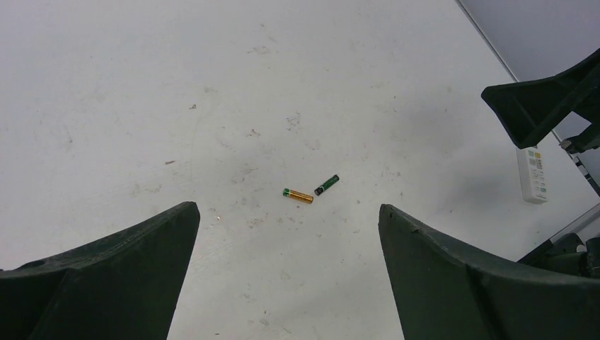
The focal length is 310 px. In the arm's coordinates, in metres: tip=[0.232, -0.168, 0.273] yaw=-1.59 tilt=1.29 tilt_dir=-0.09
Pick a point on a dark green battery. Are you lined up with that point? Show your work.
Dark green battery: pixel (327, 185)
Where the gripper would land if it went straight down: (240, 263)
Gap right in the image ≈ 0.115 m
Gap up in the image ≈ 0.114 m
Image right, in the arm's axes = (cos(yaw), sin(yaw)) = (cos(-1.59), sin(-1.59)) = (-0.019, -1.000)
Image up, in the arm's axes = (-sin(yaw), cos(yaw)) = (1.000, -0.019)
Move = gap right · image right + gap up · image up = 0.115 · (-0.019, -1.000) + 0.114 · (1.000, -0.019) = (0.112, -0.117) m
Goal = tip + move = (0.232, -0.168) + (0.112, -0.117) = (0.344, -0.285) m
Distance to move = √(0.112² + (-0.117)²) = 0.162 m
Lined up (within 0.02 m)? 0.162 ≥ 0.02, so no
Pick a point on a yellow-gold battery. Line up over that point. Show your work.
Yellow-gold battery: pixel (298, 195)
Where the gripper would land if it went straight down: (240, 263)
Gap right in the image ≈ 0.071 m
Gap up in the image ≈ 0.095 m
Image right, in the arm's axes = (cos(yaw), sin(yaw)) = (cos(-1.59), sin(-1.59)) = (-0.019, -1.000)
Image up, in the arm's axes = (-sin(yaw), cos(yaw)) = (1.000, -0.019)
Move = gap right · image right + gap up · image up = 0.071 · (-0.019, -1.000) + 0.095 · (1.000, -0.019) = (0.094, -0.073) m
Goal = tip + move = (0.232, -0.168) + (0.094, -0.073) = (0.326, -0.241) m
Distance to move = √(0.094² + (-0.073)²) = 0.119 m
Lined up before the move (within 0.02 m)? 0.119 ≥ 0.02, so no
